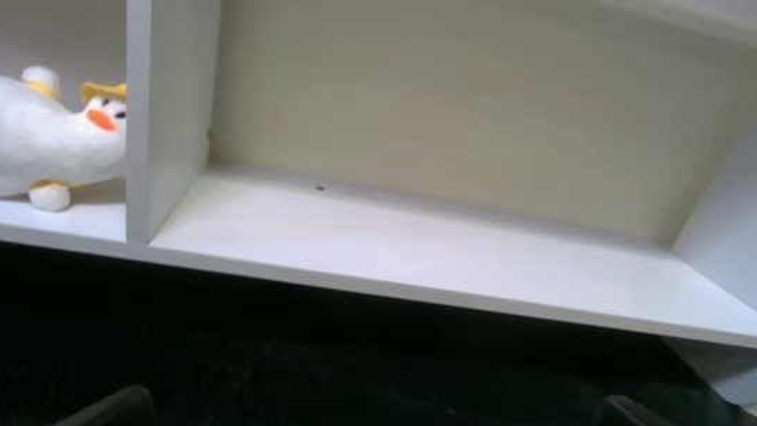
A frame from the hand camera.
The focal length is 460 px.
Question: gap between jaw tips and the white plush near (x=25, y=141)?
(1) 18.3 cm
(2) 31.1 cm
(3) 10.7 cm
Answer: (2) 31.1 cm

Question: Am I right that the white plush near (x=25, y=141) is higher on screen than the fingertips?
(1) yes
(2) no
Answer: (1) yes

